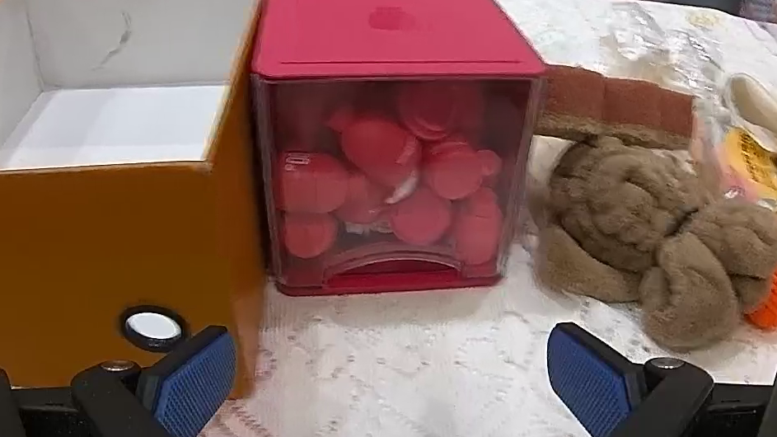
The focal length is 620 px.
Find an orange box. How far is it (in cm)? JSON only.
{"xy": [28, 96], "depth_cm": 40.7}
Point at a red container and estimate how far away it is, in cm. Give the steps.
Position in the image: (395, 96)
Endpoints: (260, 139), (531, 135)
Apparent span = √((531 - 260)² + (139 - 135)²) = 271 px
Actual span ≈ 11.8 cm
Distance from the camera = focal length · actual span / apparent span = 620 · 11.8 / 271 = 27.0 cm
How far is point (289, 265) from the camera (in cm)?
29.2
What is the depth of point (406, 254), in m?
0.294
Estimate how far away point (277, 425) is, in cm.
24.6
